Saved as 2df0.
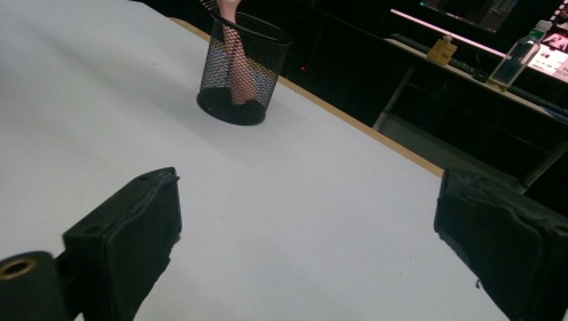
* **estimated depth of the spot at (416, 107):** 161.1 cm
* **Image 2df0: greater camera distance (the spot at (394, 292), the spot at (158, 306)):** The spot at (394, 292)
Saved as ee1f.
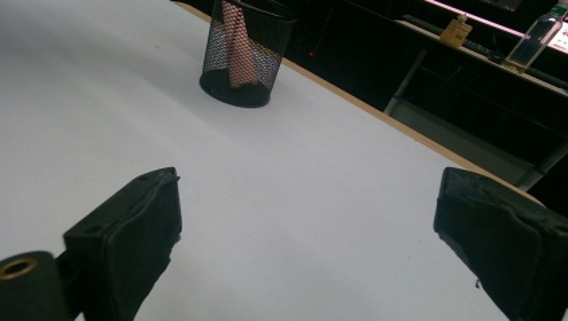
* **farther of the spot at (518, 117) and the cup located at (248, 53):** The spot at (518, 117)
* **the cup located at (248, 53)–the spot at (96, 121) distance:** 14.5 cm
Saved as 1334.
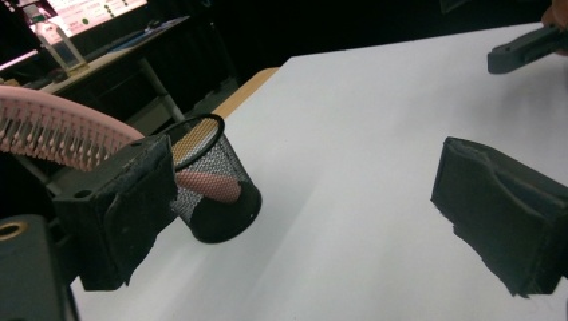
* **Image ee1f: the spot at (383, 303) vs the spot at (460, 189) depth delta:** 9.5 cm
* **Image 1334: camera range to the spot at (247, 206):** 28.8 cm
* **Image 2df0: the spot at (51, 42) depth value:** 32.4 cm
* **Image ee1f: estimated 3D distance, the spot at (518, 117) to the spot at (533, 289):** 174.5 cm
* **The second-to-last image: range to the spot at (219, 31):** 28.1 cm
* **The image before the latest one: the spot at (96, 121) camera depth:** 22.0 cm
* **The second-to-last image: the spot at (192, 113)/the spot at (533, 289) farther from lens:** The spot at (192, 113)
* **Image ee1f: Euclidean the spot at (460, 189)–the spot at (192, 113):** 24.2 cm
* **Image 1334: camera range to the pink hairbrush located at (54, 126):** 16.5 cm
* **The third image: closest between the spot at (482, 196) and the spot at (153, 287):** The spot at (482, 196)
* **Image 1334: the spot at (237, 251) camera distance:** 27.1 cm
